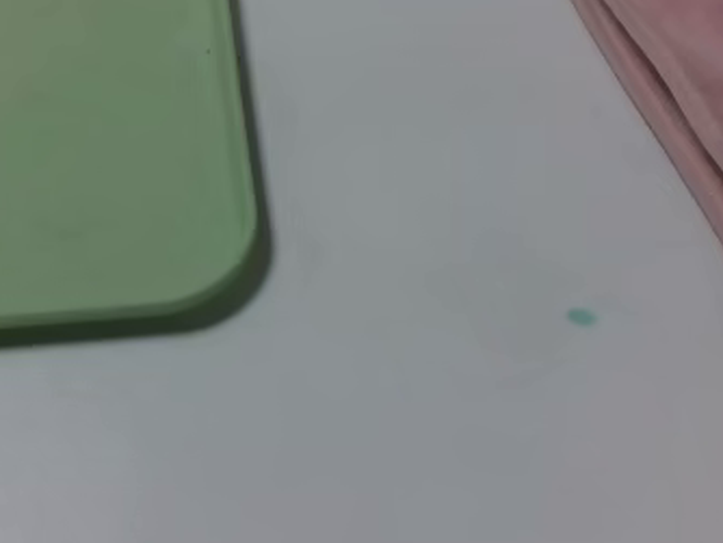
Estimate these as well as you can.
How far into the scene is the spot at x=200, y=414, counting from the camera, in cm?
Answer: 37.8 centimeters
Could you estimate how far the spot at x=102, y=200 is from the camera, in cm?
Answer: 40.9 centimeters
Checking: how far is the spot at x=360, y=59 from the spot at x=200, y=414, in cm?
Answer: 14.3 centimeters
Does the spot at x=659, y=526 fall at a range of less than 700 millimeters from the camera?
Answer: Yep
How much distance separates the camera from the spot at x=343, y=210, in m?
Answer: 0.418 meters
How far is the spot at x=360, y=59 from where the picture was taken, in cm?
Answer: 45.0 centimeters
